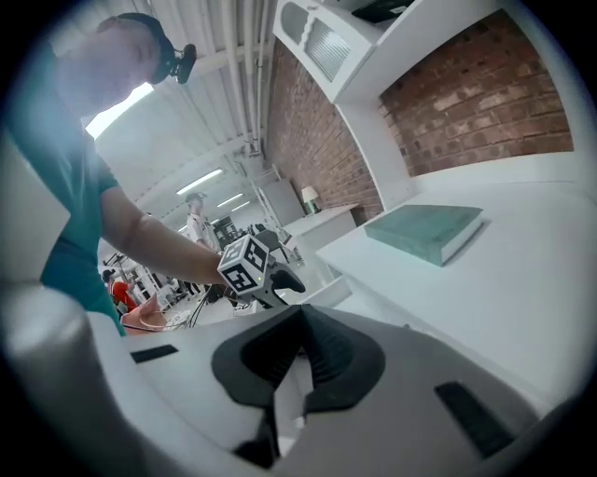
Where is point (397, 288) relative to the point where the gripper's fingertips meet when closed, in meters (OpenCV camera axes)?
(0.153, 0.026, 0.082)

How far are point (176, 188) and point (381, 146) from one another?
4.202 m

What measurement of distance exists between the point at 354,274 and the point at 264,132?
10.168ft

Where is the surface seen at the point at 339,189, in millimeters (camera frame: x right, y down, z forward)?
(353, -462, 1320)

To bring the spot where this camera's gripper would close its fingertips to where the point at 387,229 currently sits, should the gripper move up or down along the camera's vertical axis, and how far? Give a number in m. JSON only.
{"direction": "up", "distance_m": 0.071}

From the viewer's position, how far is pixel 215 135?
6.873 ft

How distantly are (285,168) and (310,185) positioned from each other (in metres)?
0.855

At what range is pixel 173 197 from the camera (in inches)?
117.81

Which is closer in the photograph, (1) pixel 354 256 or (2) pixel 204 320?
(1) pixel 354 256

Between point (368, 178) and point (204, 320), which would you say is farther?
point (204, 320)

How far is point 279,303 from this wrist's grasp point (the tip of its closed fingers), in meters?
0.191

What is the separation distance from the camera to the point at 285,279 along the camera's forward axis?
1.127ft

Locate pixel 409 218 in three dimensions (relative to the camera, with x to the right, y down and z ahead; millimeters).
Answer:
(256, -45, 293)

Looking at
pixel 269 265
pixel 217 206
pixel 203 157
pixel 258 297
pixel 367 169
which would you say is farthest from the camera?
pixel 217 206

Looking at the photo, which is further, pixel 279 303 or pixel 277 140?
pixel 277 140

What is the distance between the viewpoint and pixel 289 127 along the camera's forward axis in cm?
149.0

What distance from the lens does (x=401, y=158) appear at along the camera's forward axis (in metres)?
0.540

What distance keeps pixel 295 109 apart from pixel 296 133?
0.293 meters

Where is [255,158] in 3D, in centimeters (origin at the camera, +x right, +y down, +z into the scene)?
(-120.7, -199.6, 326.2)

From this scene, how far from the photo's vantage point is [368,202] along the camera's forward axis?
1.035m

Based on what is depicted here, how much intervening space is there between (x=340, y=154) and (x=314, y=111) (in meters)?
0.449

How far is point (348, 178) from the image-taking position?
1.110 metres

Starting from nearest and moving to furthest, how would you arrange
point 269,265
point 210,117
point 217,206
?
point 269,265, point 210,117, point 217,206

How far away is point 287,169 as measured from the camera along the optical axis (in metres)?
2.368

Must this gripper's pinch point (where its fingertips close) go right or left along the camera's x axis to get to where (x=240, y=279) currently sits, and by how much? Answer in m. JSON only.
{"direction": "left", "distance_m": 0.102}

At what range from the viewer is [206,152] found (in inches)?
95.35

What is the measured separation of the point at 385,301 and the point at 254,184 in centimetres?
321.8
